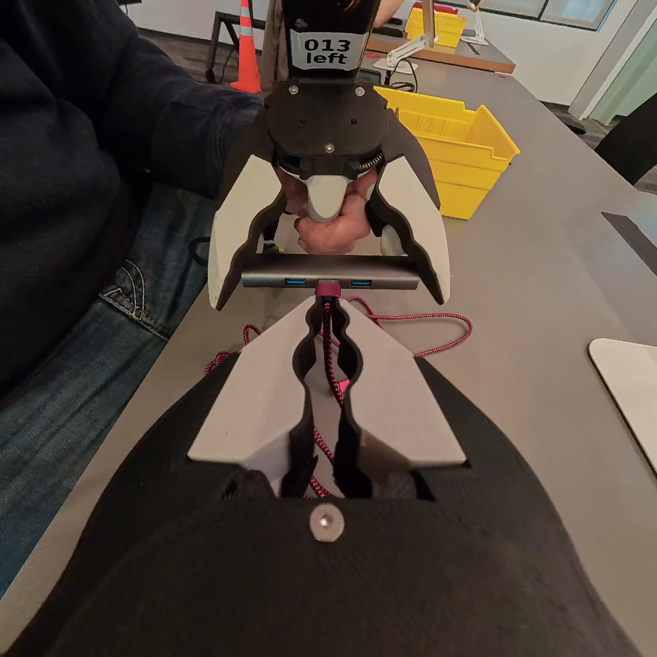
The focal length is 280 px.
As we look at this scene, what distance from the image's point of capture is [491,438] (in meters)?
0.069

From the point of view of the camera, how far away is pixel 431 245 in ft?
0.551

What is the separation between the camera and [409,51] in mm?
1135

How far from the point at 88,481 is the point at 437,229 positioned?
26.9cm

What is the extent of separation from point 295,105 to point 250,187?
57 mm

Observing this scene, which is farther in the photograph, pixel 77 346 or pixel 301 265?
pixel 77 346

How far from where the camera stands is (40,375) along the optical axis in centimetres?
23.6

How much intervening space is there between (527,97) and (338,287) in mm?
1463

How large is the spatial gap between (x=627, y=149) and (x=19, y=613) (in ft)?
5.148

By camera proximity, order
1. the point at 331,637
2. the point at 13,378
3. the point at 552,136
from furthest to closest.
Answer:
the point at 552,136 > the point at 13,378 > the point at 331,637

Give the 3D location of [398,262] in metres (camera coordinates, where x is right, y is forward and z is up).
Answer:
(0.045, 0.183, 0.043)

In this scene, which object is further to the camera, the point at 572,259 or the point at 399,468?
the point at 572,259

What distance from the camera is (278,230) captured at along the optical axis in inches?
14.82

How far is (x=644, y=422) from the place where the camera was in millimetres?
252

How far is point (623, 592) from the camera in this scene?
0.178 meters

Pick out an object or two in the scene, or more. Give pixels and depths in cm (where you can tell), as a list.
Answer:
- pink braided cable [327, 337]
- orange cone [247, 53]: 262.3 cm
- plug [327, 289]
- hub [390, 281]: 17.8 cm

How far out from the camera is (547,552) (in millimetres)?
50

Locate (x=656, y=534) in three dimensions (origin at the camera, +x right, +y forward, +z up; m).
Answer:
(0.229, 0.200, -0.144)
